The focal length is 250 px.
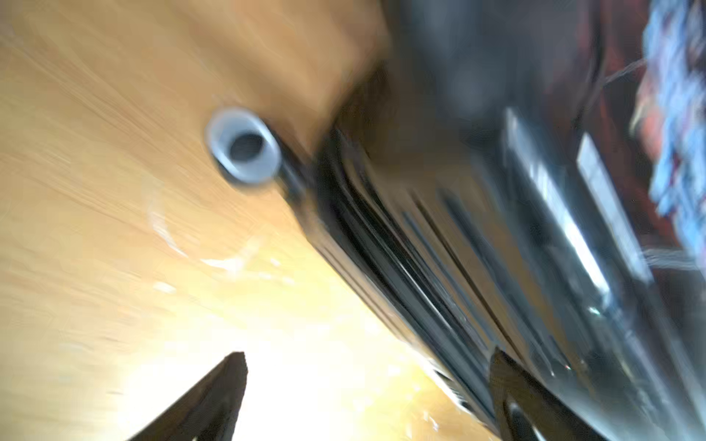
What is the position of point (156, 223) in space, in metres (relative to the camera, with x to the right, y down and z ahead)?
(-0.167, 0.003, 0.206)

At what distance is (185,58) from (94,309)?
0.690 feet

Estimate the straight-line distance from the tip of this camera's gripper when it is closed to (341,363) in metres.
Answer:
0.20

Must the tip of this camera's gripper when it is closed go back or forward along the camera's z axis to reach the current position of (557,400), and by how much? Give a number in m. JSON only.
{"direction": "back", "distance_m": 0.026}

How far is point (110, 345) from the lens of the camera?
188 mm

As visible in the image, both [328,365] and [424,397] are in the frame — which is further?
[424,397]

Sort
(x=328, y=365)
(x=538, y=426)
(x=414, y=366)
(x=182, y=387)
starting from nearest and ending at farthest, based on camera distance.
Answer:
(x=538, y=426)
(x=182, y=387)
(x=328, y=365)
(x=414, y=366)

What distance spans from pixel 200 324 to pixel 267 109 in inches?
8.01

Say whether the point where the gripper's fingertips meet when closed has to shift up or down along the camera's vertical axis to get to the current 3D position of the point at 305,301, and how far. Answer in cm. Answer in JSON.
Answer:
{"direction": "down", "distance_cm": 3.0}

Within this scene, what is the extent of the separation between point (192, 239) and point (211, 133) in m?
0.09

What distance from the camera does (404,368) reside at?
1.027 feet

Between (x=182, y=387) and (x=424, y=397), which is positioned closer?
(x=182, y=387)

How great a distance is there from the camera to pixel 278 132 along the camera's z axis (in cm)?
26.3

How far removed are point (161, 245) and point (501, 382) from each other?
0.25 m

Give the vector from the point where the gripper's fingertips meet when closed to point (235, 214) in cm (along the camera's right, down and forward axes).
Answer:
(-11.5, -5.5, 14.1)

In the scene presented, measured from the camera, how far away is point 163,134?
0.21 metres

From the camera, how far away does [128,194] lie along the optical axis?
19.9cm

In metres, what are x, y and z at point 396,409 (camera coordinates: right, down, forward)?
(0.049, 0.218, 0.303)

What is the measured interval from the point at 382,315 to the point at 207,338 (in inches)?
7.14

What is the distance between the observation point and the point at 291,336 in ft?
0.82

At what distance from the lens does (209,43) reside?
23.8 centimetres

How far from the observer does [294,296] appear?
0.26 metres

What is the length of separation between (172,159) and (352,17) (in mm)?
274

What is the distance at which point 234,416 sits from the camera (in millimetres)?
87

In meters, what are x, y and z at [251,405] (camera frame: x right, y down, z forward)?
(-0.098, 0.162, 0.230)

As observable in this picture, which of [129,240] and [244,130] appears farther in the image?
[244,130]

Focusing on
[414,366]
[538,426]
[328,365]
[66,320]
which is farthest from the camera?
[414,366]
